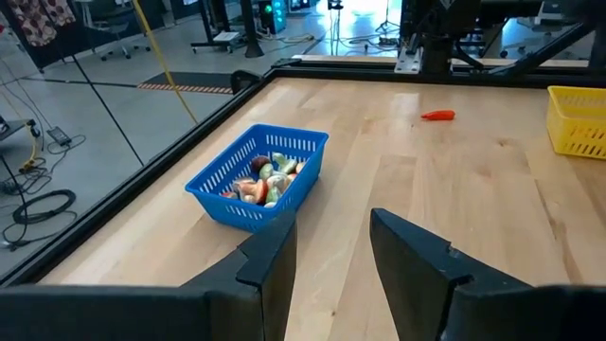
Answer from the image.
the blue perforated basket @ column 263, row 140 forward separation from the jaw tips along the gripper's pointing direction: 32.6cm
the blue perforated basket left or right of hand: left
